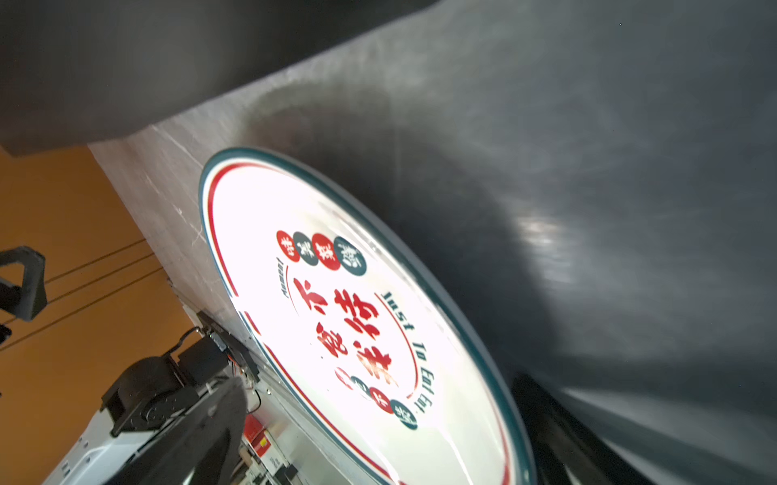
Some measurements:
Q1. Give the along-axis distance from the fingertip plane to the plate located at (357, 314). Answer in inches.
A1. 1.7 in ahead.

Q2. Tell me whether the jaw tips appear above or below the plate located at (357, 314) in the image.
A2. In the image, the jaw tips are below the plate located at (357, 314).

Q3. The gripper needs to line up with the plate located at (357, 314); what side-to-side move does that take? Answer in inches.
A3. My estimate is 0.4 in to the left.

